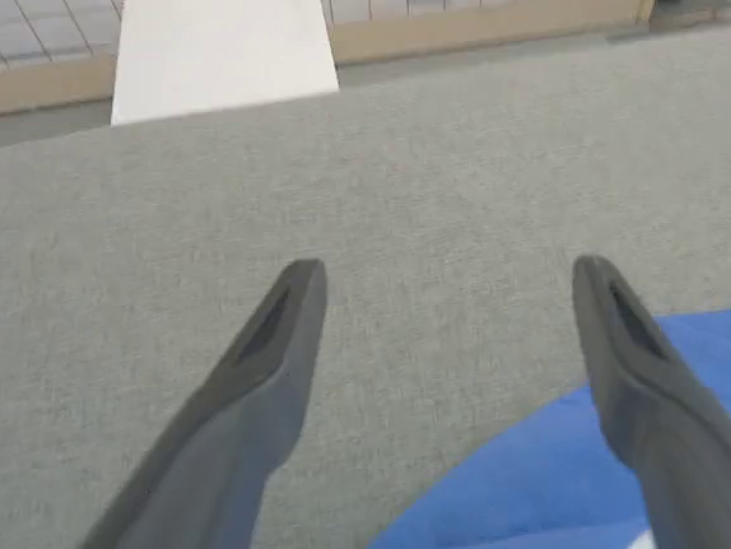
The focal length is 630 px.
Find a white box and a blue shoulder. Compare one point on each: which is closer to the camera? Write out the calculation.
White box: pixel (224, 43), depth ≈ 67.0 cm
Blue shoulder: pixel (503, 484), depth ≈ 18.0 cm
Depths: 18.0 < 67.0
Answer: blue shoulder
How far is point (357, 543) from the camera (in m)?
0.179
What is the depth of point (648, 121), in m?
0.287
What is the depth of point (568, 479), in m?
0.178
